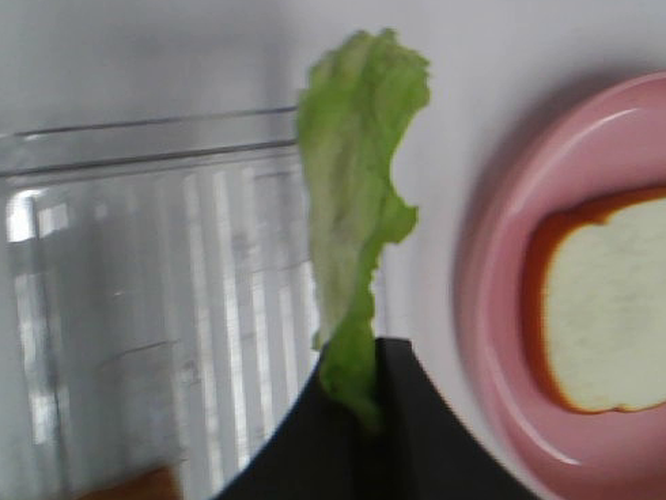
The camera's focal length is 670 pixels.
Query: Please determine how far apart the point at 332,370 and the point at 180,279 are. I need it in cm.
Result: 17.6 cm
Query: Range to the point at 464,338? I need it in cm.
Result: 30.8 cm
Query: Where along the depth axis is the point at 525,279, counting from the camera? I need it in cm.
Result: 31.0 cm
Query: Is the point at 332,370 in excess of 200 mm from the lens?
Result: no
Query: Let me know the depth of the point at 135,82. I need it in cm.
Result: 25.2 cm
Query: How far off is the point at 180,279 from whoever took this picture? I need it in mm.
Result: 268 mm
